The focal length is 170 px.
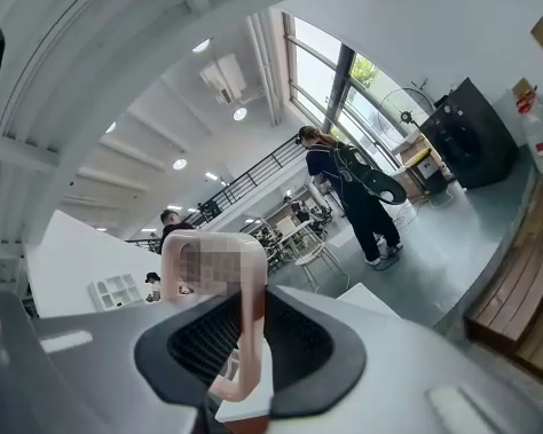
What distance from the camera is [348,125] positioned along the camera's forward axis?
13.298ft

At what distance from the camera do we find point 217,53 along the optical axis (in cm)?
348.4

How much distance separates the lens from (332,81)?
327.4 centimetres

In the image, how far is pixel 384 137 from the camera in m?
3.285

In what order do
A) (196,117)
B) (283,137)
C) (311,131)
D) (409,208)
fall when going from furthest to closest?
(283,137)
(196,117)
(409,208)
(311,131)

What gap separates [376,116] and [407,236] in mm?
2747

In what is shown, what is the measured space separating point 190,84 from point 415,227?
6.232 metres

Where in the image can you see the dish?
(253, 325)

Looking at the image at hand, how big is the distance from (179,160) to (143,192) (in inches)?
138.99

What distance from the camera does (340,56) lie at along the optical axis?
92.60 inches

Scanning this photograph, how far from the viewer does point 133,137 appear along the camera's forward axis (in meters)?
4.489

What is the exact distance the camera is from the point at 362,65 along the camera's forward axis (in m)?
2.290

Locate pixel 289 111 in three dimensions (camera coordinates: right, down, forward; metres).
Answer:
(0.711, -3.818, 5.659)

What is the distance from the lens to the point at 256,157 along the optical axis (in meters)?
6.793

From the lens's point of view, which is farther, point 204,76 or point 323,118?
point 323,118

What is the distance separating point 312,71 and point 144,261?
262.01 inches

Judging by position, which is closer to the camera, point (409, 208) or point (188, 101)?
point (409, 208)

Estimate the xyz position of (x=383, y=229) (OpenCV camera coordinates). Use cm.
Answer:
(116.7, 14.7, 167.8)
